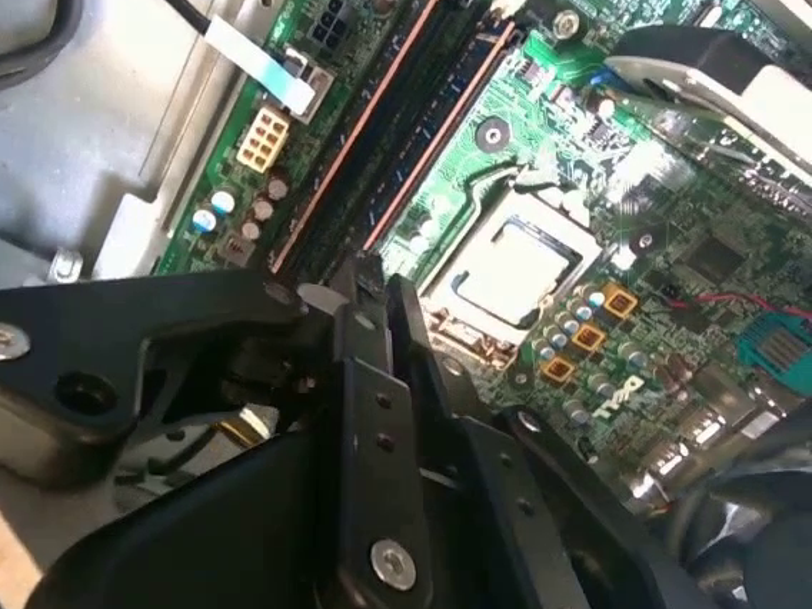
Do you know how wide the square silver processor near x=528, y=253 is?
Approx. 55mm.
